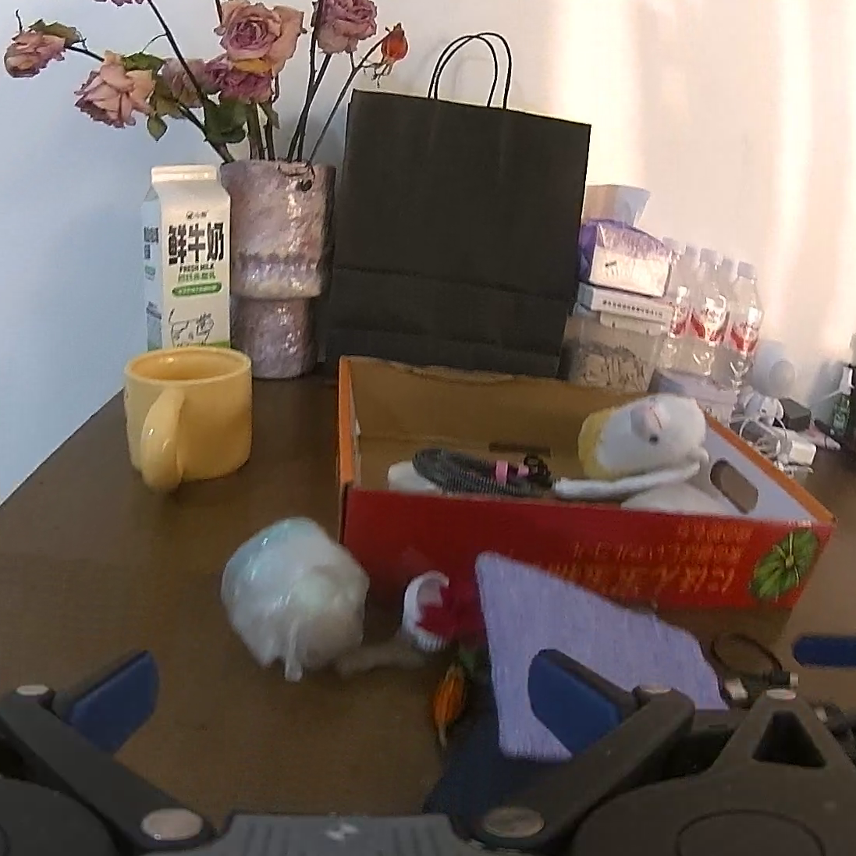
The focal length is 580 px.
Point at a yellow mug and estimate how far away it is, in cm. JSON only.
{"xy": [186, 397], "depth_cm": 38.0}
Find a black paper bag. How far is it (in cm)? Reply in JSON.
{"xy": [459, 204], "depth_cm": 53.3}
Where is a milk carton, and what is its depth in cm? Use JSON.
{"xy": [186, 207], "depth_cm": 49.1}
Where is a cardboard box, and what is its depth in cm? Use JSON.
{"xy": [754, 555], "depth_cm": 29.3}
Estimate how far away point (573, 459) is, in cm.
50.6
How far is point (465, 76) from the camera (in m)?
0.545
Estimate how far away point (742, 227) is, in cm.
59.5
